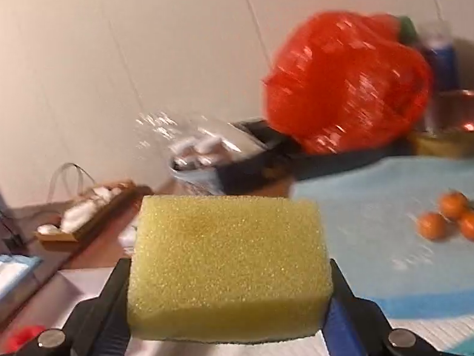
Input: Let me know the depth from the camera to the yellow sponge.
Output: Around 10.2 centimetres.
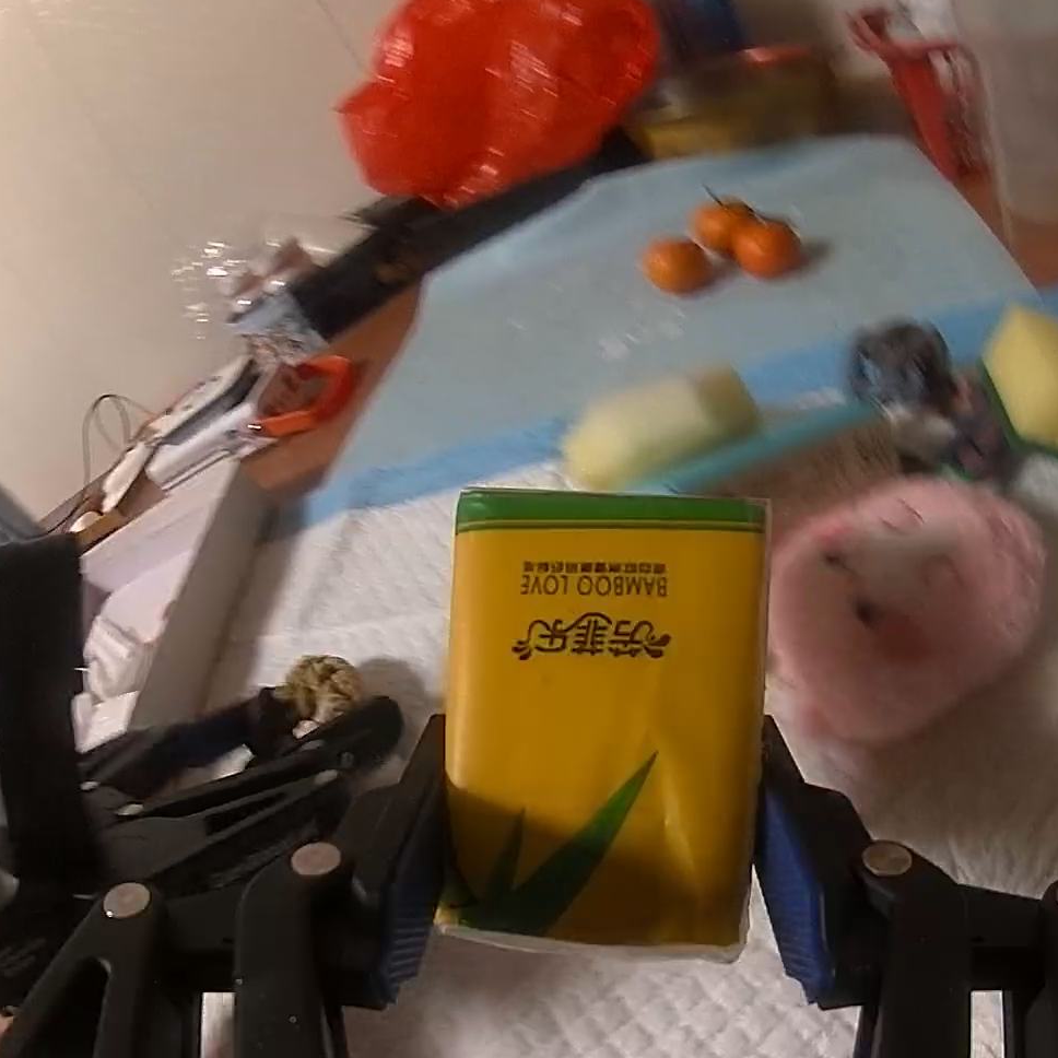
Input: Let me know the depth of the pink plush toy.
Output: Around 13.9 centimetres.
